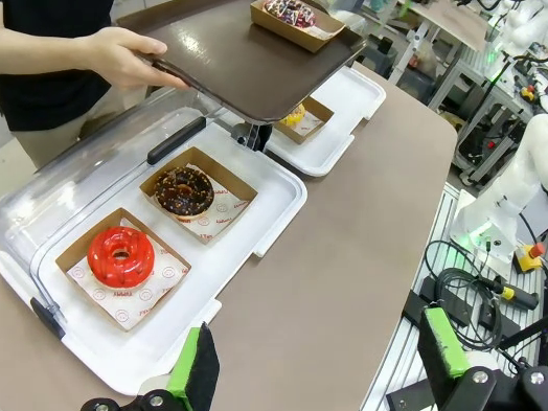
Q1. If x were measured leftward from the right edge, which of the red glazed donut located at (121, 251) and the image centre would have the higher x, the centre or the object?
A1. the object

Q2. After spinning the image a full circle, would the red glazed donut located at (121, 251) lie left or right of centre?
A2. left

